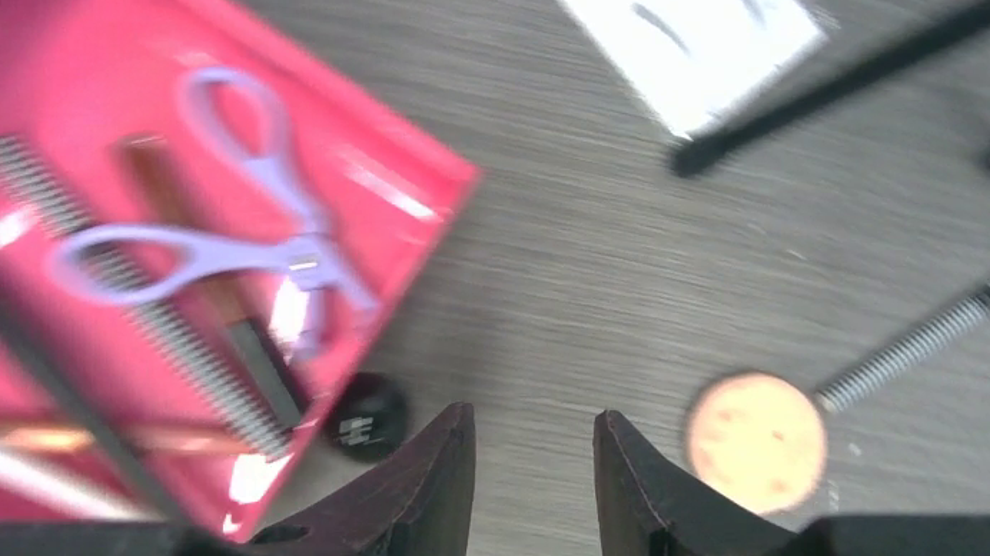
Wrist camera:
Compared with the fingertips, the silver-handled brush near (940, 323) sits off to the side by 18.5 cm to the right.
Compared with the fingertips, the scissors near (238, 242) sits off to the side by 9.3 cm to the left.
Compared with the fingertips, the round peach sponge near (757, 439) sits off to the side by 9.4 cm to the right.
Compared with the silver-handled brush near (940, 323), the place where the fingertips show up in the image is lower.
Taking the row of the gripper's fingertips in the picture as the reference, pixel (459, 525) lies below it.
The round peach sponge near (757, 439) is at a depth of 26.4 cm.
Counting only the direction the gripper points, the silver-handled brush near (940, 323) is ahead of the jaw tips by 10.7 cm.
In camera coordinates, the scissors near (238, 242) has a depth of 19.4 cm.
